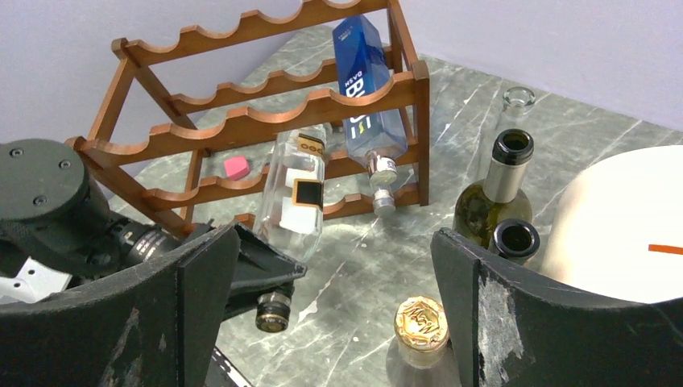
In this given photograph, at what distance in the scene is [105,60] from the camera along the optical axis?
62.6 cm

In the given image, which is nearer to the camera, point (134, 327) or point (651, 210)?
point (134, 327)

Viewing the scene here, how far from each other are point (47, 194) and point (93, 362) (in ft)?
0.632

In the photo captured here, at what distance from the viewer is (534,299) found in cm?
6.9

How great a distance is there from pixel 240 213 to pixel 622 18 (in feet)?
2.249

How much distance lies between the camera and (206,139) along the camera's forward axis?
1.359 ft

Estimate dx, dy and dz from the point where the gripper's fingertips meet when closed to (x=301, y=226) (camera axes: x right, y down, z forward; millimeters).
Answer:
(-40, 16, 198)

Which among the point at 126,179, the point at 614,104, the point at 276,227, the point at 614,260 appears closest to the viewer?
the point at 614,260

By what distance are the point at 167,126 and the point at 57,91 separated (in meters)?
0.355

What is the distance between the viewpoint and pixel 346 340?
1.607 ft

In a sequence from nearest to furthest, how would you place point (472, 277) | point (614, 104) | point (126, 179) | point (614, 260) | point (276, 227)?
point (472, 277)
point (614, 260)
point (276, 227)
point (126, 179)
point (614, 104)

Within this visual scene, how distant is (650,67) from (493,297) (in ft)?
2.165

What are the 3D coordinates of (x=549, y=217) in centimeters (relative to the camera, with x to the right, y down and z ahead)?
(30.8, 3.9, 53.1)

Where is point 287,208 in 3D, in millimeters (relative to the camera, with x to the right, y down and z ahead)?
(-61, 17, 352)

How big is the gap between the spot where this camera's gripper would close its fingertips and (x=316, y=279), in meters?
0.417

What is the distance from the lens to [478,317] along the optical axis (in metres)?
0.096

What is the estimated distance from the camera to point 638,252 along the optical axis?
0.861 feet

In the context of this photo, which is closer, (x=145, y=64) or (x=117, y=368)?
(x=117, y=368)

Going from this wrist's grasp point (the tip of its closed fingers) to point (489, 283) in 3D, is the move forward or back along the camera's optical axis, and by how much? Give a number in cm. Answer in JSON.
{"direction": "back", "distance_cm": 6.1}

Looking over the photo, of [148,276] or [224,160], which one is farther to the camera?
[224,160]

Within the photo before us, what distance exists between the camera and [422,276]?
20.41 inches

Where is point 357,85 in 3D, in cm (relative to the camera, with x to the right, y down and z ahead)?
(1.3, -14.5, 47.6)

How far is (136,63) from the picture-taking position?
545mm

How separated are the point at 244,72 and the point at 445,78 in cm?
49.4

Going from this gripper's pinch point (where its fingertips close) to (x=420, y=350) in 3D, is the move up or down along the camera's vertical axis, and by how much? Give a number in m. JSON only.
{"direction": "down", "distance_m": 0.062}

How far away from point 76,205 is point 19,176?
0.033 m

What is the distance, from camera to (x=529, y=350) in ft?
0.225
